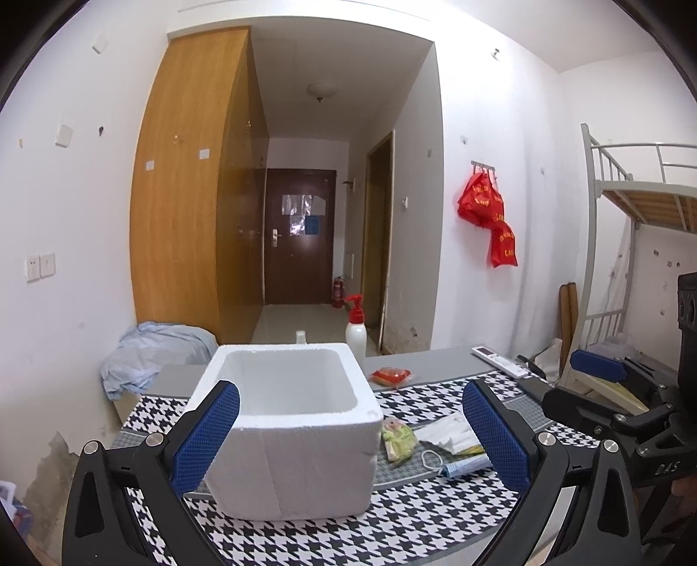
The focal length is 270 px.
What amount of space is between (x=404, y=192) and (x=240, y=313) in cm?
162.4

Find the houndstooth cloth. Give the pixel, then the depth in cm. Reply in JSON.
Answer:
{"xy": [414, 523], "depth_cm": 23.3}

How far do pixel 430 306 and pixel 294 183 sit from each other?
9.827ft

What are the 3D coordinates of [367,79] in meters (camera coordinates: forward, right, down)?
(1.800, 0.156, -2.018)

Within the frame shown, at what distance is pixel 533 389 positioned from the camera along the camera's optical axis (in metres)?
0.489

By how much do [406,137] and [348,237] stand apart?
2065mm

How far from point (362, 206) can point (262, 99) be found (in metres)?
1.736

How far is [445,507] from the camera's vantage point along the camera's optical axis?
0.252m

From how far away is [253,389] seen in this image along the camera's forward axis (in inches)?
13.72

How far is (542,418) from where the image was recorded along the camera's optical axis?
1.307ft

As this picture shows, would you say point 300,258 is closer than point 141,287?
No

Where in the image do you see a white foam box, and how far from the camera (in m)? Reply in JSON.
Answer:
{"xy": [287, 418], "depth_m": 0.206}

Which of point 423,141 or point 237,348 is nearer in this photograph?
point 237,348

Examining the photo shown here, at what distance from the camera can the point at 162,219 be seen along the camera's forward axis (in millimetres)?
1187

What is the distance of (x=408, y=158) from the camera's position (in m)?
1.809

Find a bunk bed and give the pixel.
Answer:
(631,204)

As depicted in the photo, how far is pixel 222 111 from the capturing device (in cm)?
110.3

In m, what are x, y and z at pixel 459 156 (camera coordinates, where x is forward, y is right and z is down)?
(1.366, 0.667, -0.892)

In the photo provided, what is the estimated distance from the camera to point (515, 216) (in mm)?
1550

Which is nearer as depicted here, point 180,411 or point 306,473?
point 306,473
